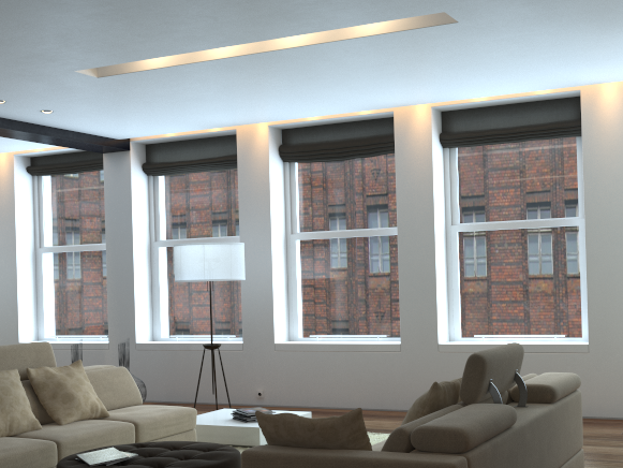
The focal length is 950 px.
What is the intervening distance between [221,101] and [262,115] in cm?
86

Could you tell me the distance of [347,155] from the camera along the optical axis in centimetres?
1007

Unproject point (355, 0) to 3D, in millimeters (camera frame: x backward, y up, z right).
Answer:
(-5746, 1391, 264)

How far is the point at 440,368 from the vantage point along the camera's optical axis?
925 centimetres

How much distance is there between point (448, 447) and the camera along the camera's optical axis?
3961 mm

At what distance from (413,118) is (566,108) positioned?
1.47 meters

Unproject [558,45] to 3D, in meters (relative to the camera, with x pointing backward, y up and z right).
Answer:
(-7.00, 1.37, 1.81)

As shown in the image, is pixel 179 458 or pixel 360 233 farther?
pixel 360 233

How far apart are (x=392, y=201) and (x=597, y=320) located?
248 centimetres

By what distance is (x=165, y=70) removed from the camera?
746cm

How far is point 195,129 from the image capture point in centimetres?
1031

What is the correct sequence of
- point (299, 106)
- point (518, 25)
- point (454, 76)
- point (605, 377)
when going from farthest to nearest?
point (299, 106) → point (605, 377) → point (454, 76) → point (518, 25)

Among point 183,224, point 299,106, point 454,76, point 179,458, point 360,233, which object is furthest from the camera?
point 183,224

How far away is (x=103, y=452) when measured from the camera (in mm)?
5404

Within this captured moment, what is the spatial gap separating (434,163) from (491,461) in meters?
5.49

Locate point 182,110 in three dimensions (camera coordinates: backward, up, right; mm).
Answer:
(-9155, 1179, -1227)

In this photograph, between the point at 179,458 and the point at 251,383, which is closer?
the point at 179,458

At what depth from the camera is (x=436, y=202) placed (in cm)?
941

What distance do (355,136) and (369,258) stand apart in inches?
50.6

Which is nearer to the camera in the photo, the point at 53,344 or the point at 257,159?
the point at 257,159

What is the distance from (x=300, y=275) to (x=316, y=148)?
4.53ft

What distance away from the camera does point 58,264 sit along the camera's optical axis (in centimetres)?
1193

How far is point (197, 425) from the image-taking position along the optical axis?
304 inches
